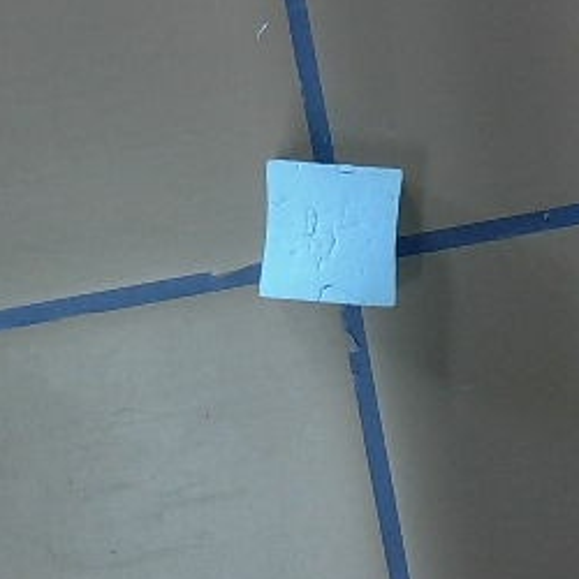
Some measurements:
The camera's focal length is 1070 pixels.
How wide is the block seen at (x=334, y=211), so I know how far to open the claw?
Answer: roughly 55 mm
